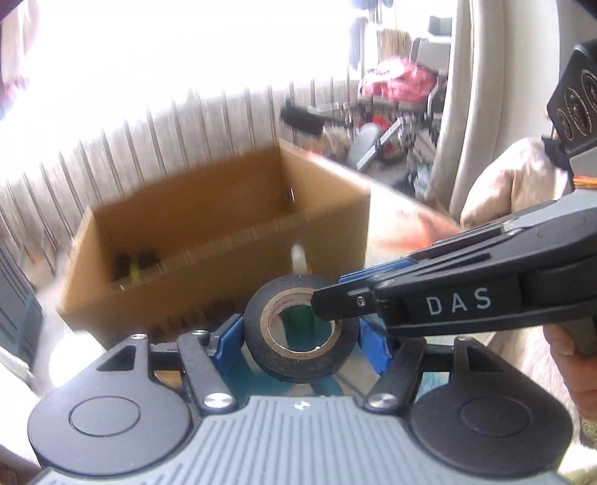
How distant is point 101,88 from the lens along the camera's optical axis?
1.005 m

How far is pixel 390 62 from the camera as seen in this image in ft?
3.505

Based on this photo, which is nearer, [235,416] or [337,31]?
[235,416]

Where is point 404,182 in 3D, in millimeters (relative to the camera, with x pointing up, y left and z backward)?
(327, -468, -1181)

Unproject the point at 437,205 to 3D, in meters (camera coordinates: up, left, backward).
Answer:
(0.217, -0.605, -1.128)

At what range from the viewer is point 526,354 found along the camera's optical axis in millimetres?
245

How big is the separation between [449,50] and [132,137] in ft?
6.044

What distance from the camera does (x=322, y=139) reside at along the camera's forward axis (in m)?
1.572

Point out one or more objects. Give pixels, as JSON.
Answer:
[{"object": "black tape roll", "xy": [298, 328]}]

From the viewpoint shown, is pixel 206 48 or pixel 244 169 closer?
pixel 244 169

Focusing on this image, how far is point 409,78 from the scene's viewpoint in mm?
996

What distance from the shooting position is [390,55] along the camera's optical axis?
1540 mm

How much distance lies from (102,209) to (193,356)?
13.97 inches

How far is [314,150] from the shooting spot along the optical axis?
161.6 centimetres

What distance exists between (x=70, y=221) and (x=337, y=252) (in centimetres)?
181.3

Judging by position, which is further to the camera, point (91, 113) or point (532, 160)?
point (91, 113)

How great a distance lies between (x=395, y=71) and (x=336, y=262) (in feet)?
3.873

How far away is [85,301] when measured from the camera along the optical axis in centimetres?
17.2
